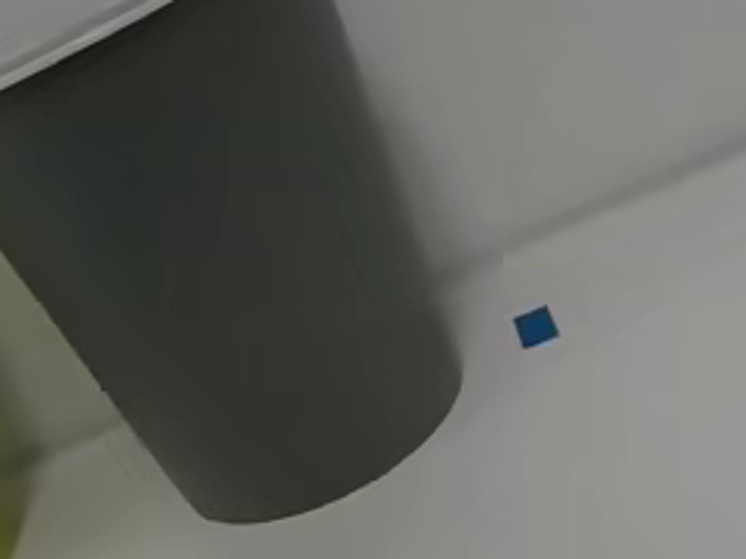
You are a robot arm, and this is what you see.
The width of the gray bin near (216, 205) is 160 mm.
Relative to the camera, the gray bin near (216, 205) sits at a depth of 435 mm.
